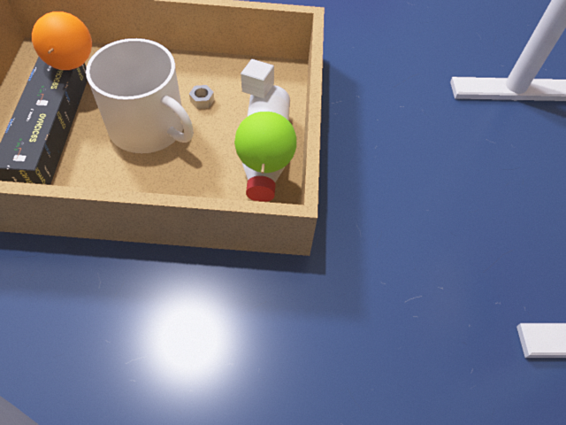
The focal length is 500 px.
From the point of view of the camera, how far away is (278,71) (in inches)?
25.70

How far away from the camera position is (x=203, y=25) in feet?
2.068

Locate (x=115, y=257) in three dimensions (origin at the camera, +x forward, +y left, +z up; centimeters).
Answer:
(50.5, 16.8, -4.5)

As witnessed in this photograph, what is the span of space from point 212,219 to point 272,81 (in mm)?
190

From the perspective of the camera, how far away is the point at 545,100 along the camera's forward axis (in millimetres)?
649

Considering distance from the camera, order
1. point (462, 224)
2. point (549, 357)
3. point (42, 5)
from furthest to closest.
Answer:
point (42, 5) → point (462, 224) → point (549, 357)

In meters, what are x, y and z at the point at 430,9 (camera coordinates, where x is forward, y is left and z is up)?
(0.741, -0.217, 0.299)

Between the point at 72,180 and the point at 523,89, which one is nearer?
the point at 72,180

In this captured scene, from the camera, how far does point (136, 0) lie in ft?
1.989

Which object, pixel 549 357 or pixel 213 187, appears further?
pixel 213 187

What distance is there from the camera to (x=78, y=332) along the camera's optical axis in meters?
0.463

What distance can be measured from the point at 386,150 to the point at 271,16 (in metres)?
0.216

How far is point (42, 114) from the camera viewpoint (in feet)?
1.787

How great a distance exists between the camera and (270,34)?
636 mm

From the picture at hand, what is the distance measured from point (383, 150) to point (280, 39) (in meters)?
0.196

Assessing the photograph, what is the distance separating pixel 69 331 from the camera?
0.463 metres

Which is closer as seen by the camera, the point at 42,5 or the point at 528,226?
the point at 528,226

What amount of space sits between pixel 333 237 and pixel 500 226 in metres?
0.184

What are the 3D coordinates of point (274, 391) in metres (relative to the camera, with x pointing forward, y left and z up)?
(0.444, 0.007, -0.158)

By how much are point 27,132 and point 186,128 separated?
6.62 inches

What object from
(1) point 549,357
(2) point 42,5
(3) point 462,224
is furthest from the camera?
(2) point 42,5

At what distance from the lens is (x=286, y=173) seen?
0.566 meters

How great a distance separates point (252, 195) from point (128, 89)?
212 mm
